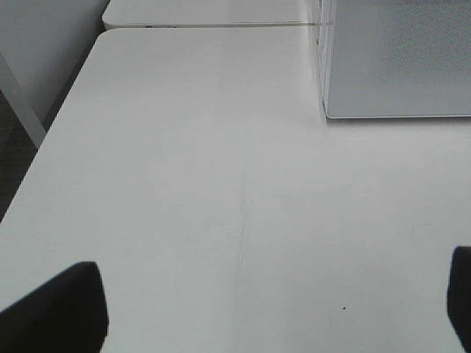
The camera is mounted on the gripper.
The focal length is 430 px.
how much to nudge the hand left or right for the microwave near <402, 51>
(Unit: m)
Close to 0.136 meters to the right.

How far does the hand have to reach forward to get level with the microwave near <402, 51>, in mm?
376 millimeters.

